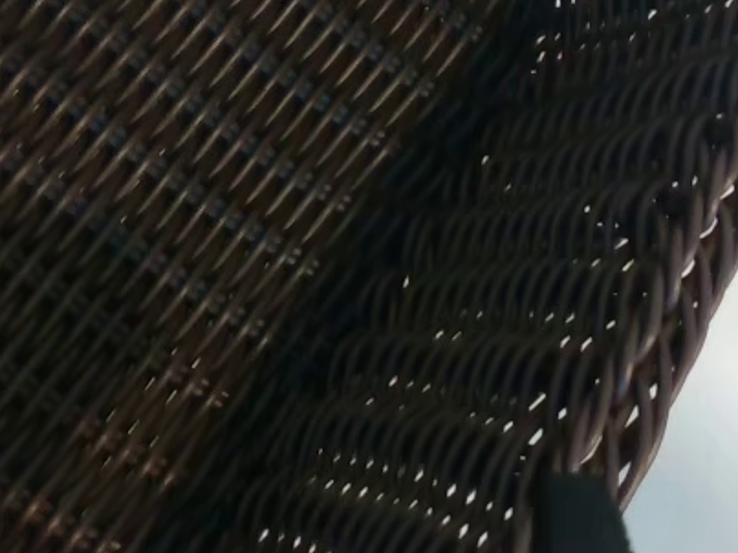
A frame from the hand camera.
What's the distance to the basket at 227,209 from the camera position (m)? 0.262 m.
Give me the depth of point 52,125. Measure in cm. 25.0 cm.
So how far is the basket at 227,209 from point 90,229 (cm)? 3.7 cm.
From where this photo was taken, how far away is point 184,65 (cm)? 25.9 cm.
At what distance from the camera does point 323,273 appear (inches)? 10.5 in.
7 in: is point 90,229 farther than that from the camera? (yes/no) Yes.
